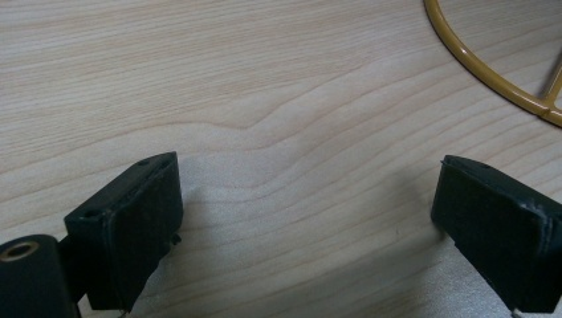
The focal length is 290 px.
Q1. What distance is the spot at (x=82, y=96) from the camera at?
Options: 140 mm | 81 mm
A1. 140 mm

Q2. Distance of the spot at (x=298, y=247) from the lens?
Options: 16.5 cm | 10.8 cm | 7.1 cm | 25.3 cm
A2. 10.8 cm

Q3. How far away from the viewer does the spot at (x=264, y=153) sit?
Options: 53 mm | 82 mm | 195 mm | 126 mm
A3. 126 mm

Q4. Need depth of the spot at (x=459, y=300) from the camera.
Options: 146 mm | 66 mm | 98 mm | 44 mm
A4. 98 mm

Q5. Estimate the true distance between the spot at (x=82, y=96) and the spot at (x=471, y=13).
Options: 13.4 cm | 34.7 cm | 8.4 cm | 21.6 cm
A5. 21.6 cm

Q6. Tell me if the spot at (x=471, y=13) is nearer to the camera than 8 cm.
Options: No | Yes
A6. No

